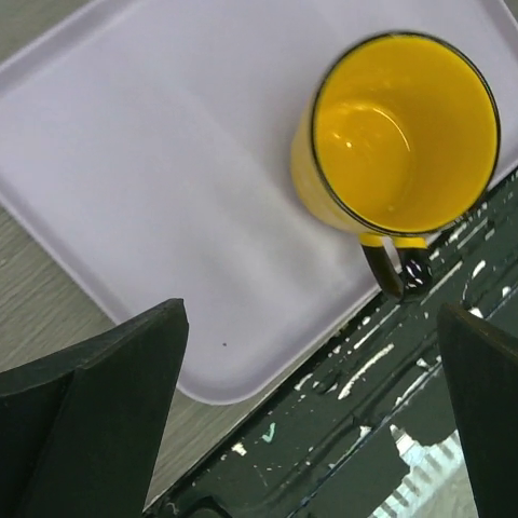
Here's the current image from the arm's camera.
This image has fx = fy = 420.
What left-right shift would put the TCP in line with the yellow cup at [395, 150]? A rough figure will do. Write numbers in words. Five centimetres right
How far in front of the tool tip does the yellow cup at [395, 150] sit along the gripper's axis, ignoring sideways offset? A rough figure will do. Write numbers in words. Fourteen centimetres
